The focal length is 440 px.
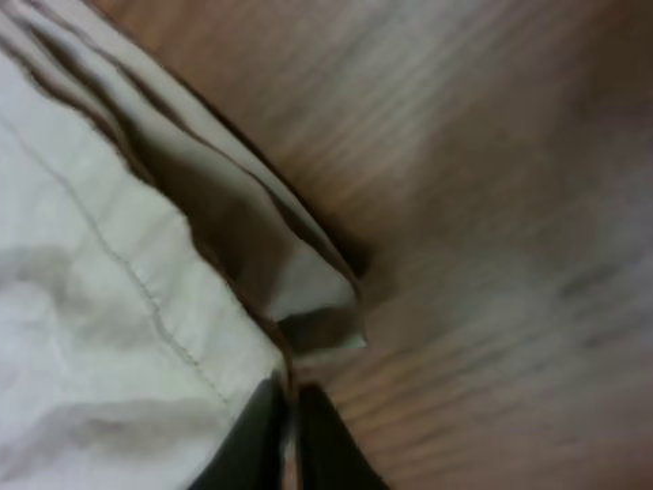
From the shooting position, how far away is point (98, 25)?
139 mm

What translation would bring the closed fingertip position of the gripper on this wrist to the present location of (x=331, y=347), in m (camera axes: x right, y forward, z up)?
(0.010, 0.070, -0.004)

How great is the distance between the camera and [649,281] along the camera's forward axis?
0.127 m

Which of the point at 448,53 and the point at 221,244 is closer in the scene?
the point at 448,53

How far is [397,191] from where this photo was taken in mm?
137

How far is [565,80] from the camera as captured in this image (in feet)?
0.363

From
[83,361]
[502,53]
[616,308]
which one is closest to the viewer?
[502,53]

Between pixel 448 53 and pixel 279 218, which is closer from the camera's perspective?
pixel 448 53

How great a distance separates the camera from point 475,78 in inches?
4.57

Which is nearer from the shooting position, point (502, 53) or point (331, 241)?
point (502, 53)

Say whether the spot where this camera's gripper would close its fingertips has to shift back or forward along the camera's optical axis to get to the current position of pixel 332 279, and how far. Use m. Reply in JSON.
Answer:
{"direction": "forward", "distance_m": 0.057}

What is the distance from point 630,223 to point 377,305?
0.078 m

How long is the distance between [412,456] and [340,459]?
0.149 meters

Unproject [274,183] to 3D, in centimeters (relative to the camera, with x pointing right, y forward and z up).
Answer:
(-1.8, 14.7, 2.1)

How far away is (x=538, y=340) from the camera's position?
0.147m

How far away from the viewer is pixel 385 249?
0.488 ft

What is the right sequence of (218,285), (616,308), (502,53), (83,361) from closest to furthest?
(502,53), (616,308), (218,285), (83,361)

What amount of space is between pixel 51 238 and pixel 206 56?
0.105m

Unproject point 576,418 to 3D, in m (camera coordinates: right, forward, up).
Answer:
(0.085, 0.157, -0.059)

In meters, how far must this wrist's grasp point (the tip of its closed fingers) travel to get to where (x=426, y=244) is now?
0.072

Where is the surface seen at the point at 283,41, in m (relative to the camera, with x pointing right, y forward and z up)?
(-0.013, 0.126, 0.059)

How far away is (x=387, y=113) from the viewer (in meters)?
0.127

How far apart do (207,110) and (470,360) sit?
0.124 meters

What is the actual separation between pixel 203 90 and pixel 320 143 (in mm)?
42

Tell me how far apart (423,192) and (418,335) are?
0.055 metres

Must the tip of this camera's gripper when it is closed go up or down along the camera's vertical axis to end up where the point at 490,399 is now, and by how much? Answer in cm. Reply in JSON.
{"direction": "down", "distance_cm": 2.1}

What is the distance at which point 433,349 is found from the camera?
0.533 ft
